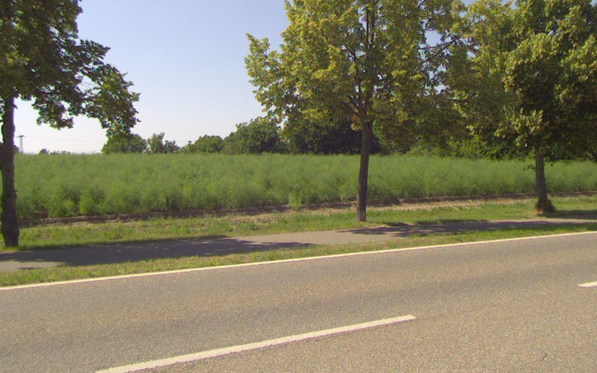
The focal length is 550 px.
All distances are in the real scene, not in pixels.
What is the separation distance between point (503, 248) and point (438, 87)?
6.34m

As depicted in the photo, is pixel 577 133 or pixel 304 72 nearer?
pixel 304 72

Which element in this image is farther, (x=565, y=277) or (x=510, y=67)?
(x=510, y=67)

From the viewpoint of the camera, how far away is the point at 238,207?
21.8 m

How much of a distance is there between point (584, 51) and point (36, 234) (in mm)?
19064

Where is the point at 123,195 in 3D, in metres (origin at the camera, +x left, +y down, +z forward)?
(6.48, 0.31, 19.83)

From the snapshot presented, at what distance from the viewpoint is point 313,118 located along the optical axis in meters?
14.2

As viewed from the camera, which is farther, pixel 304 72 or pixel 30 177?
pixel 30 177

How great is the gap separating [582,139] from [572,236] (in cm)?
1145

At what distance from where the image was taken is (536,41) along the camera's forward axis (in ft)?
65.4

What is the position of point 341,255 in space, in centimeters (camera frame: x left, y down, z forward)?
(-64, 102, 864)

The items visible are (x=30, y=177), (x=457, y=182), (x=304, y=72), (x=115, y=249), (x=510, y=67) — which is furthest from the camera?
(x=457, y=182)

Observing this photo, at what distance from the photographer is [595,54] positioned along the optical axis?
64.1ft

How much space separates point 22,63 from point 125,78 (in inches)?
120

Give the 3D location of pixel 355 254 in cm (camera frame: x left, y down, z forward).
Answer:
(-86, 102, 871)

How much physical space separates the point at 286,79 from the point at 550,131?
41.9ft

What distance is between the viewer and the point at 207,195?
21533 mm

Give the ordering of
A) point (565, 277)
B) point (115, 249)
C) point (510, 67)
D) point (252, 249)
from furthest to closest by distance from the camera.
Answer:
point (510, 67)
point (115, 249)
point (252, 249)
point (565, 277)

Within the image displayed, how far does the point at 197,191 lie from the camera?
69.7 ft

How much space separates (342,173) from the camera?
2943cm

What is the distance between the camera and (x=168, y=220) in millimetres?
18489

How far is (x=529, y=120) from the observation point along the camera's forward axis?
19.6m

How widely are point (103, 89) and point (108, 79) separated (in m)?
0.40
